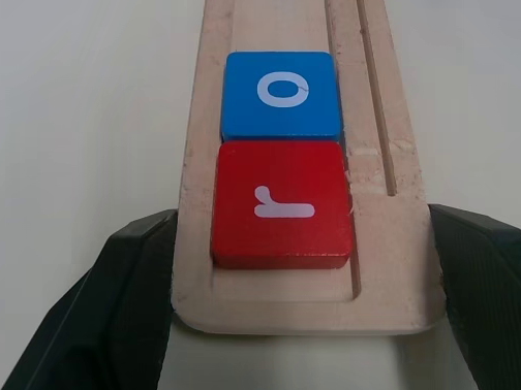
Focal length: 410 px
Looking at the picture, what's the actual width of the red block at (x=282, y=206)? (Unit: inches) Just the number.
1.2
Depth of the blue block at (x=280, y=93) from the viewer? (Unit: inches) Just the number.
4.3
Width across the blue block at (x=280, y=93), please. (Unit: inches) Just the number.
1.2
